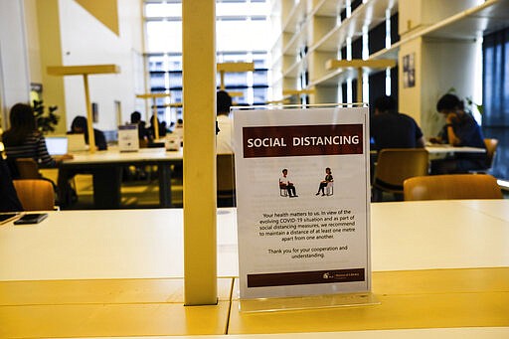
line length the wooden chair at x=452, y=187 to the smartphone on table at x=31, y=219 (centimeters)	159
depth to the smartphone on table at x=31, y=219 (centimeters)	207
